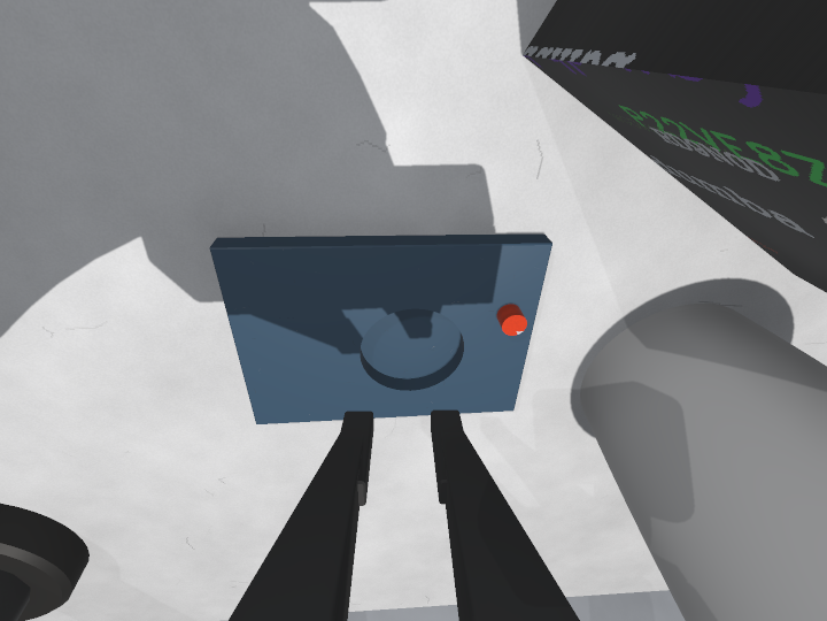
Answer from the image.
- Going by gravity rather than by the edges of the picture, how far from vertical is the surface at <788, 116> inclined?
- 0 degrees
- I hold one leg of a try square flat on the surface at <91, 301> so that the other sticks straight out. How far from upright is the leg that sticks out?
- 0 degrees
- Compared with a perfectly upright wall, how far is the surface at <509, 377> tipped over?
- 90 degrees
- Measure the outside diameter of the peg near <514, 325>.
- 0.010 m
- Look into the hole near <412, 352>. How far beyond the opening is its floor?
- 0.007 m
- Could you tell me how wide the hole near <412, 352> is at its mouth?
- 0.042 m
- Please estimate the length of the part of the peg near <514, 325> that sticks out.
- 0.008 m
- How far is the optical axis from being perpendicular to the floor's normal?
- 56 degrees
